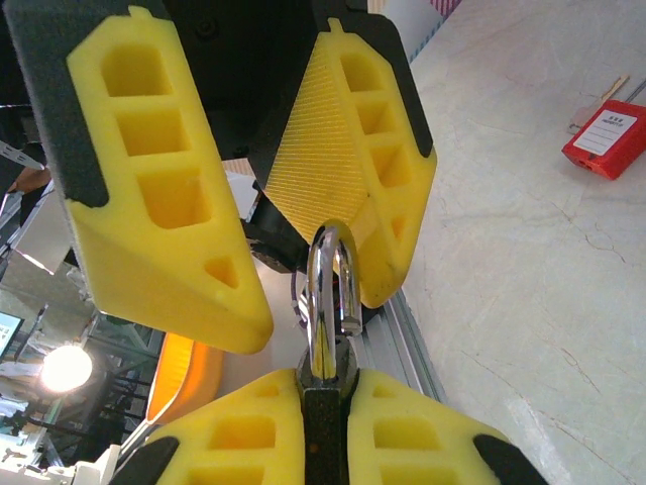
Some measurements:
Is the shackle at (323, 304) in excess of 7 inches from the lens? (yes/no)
no
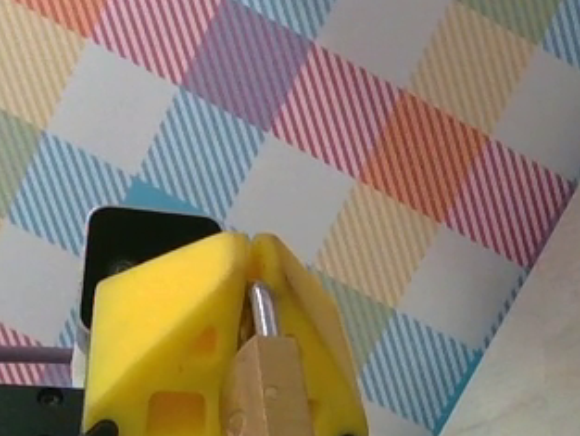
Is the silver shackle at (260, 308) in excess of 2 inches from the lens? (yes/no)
yes
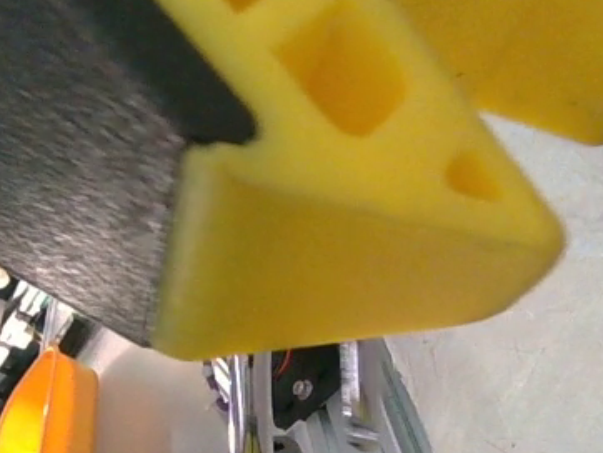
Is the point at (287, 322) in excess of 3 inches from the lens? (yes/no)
no
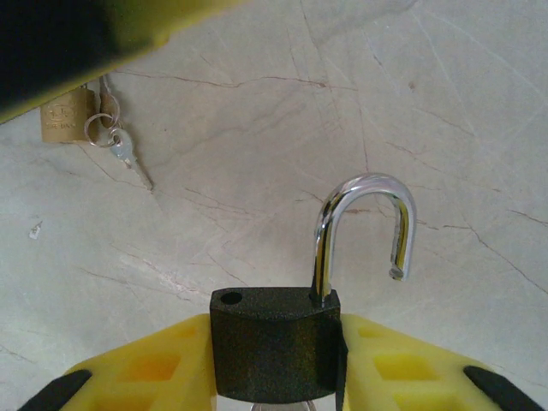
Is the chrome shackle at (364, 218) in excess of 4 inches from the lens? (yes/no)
yes
